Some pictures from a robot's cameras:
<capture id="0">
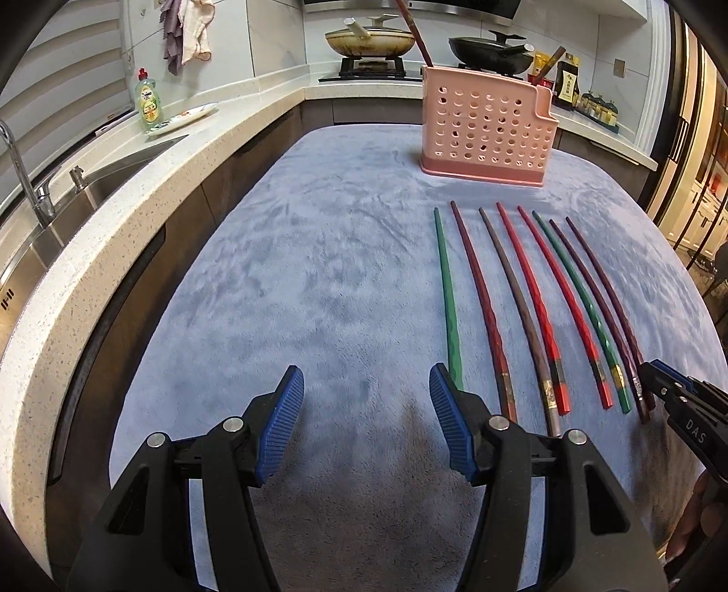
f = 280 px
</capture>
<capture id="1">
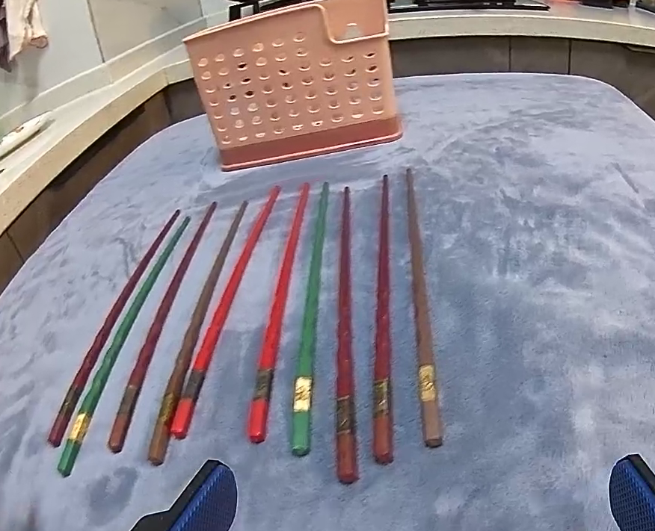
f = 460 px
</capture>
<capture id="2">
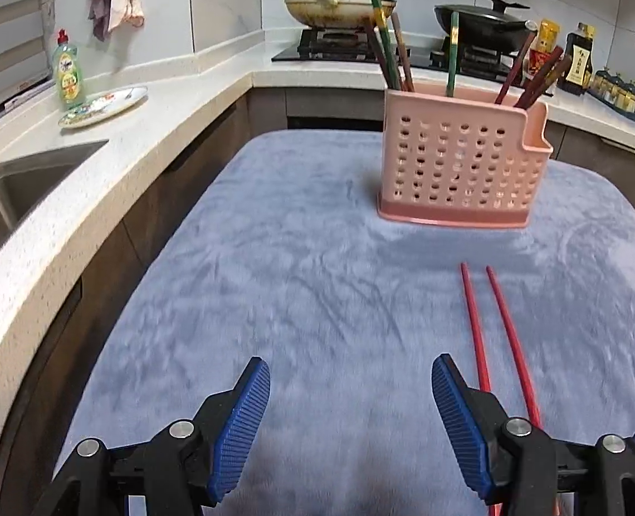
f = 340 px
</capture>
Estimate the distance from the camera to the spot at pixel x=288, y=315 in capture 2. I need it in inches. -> 11.0 inches
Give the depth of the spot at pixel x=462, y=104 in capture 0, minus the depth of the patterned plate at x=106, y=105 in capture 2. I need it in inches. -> -12.4 inches
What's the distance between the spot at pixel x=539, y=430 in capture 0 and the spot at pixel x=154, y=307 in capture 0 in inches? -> 14.7 inches
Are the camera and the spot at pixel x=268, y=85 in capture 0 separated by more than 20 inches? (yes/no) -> yes
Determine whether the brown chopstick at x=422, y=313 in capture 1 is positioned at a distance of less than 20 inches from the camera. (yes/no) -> yes
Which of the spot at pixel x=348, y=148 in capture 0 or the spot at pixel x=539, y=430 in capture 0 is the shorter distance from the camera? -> the spot at pixel x=539, y=430 in capture 0
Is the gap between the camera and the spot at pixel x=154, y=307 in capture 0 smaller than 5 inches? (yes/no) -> no
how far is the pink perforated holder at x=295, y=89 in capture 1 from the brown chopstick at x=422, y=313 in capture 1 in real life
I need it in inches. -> 10.4 inches
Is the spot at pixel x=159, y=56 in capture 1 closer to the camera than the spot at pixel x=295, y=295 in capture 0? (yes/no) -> no
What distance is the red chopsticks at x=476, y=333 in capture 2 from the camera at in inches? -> 9.9 inches
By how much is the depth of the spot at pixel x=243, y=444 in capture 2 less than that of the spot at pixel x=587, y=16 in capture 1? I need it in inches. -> 24.9 inches
